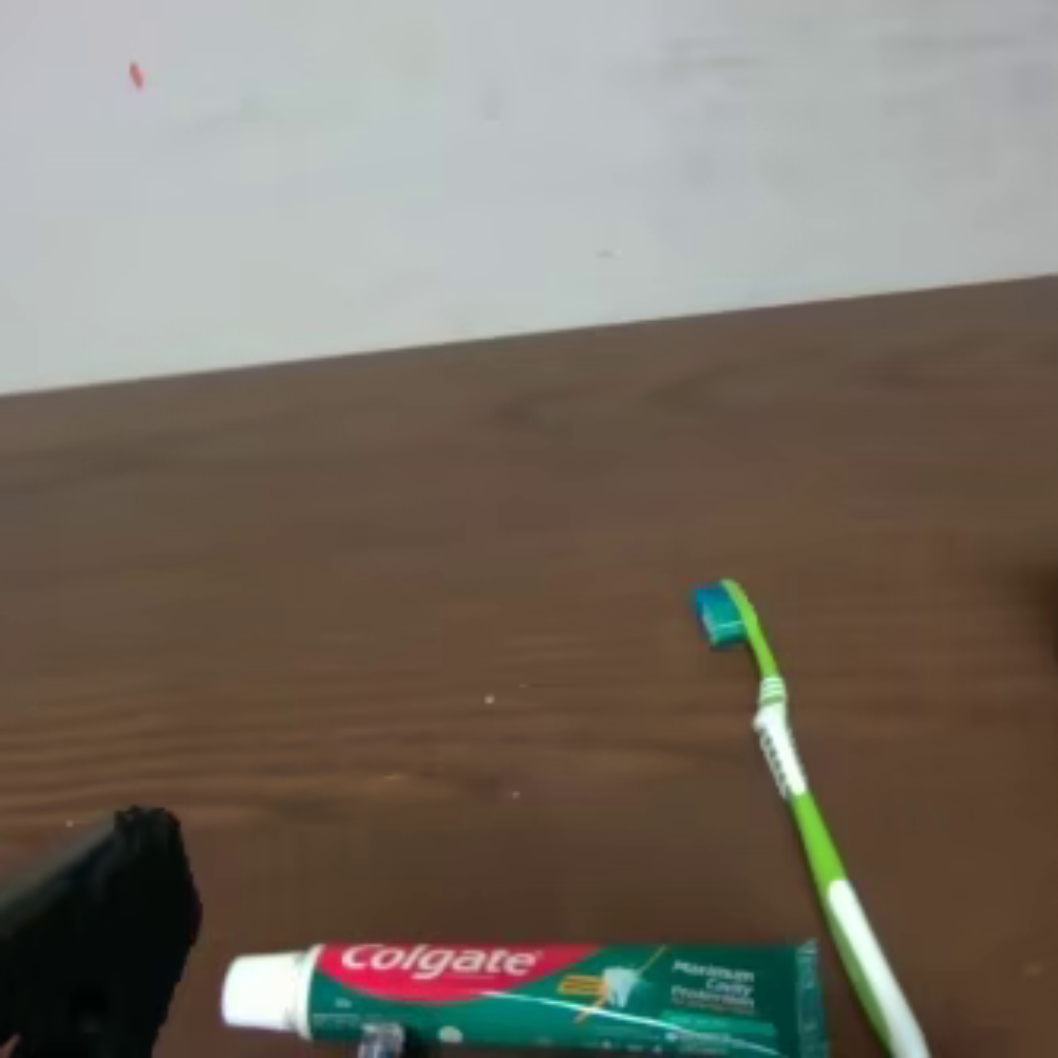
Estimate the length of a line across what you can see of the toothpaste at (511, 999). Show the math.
Actual span ≈ 14.8 cm
Edge pixels: (223, 999), (818, 999)
Apparent span = 818 - 223 = 595 px
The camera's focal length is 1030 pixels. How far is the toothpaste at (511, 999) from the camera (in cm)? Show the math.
Distance from the camera = focal length · actual span / apparent span = 1030 · 14.8 / 595 = 25.6 cm
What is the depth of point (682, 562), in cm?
41.8
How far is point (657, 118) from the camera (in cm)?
56.3
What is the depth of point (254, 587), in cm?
42.7
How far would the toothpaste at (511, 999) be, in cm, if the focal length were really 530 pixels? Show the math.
Distance from the camera = focal length · actual span / apparent span = 530 · 14.8 / 595 = 13.2 cm
